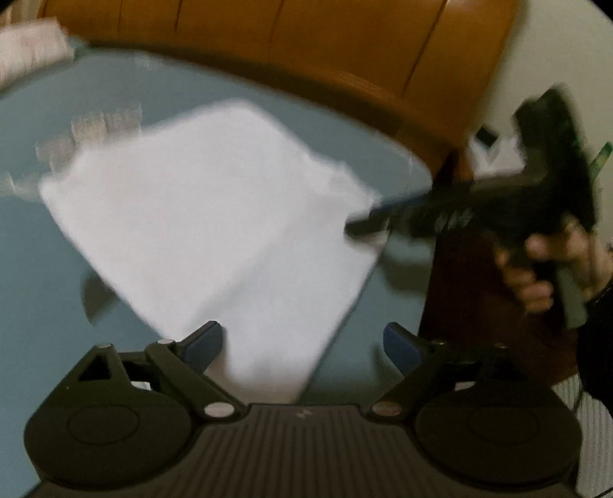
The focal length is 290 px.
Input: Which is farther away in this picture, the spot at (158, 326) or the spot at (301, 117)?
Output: the spot at (301, 117)
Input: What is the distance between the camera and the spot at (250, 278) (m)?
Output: about 0.179 m
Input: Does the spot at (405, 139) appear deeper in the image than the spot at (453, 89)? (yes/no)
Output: yes
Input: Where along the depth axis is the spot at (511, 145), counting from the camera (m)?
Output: about 0.369 m
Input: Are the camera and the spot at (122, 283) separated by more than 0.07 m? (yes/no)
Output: yes
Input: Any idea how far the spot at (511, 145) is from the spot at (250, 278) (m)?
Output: about 0.485 m
